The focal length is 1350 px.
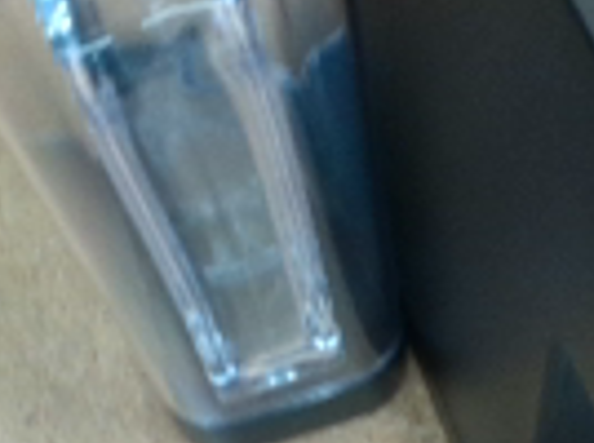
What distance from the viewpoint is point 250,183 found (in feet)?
0.676

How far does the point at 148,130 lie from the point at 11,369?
27.2 centimetres

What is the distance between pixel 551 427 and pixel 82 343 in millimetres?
217

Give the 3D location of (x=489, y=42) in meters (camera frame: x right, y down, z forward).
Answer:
(0.028, -0.026, 0.198)

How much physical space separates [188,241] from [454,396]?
16.1cm

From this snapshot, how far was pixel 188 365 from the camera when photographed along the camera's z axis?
36.3 cm

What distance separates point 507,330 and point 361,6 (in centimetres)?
7.2

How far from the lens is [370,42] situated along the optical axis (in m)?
0.285

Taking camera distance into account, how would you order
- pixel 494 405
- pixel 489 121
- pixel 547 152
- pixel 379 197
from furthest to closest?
pixel 379 197
pixel 494 405
pixel 489 121
pixel 547 152

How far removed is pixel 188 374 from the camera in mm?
369

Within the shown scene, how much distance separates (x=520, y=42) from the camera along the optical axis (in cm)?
18.4

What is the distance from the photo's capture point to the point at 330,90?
0.934 ft

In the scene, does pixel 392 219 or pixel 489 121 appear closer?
pixel 489 121

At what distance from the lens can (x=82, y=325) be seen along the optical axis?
1.476ft

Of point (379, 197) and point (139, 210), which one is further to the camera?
point (379, 197)

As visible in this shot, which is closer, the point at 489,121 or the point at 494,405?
the point at 489,121

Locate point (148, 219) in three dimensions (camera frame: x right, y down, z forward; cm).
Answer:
(-2.3, 0.0, 20.9)

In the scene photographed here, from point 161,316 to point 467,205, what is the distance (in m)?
0.107

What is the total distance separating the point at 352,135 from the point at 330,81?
0.093 ft

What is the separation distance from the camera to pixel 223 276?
9.02 inches

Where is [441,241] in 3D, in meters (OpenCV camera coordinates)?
(0.031, 0.004, 0.297)

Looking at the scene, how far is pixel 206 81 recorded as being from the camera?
0.185m

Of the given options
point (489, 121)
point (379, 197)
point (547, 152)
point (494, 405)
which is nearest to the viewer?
point (547, 152)
